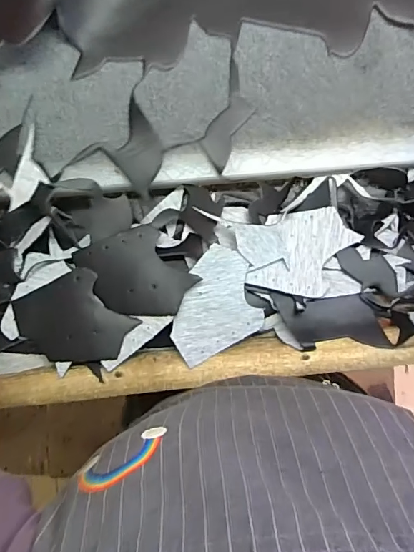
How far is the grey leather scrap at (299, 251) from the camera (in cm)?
47.8
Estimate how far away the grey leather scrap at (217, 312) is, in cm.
47.1
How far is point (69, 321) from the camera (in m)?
0.462
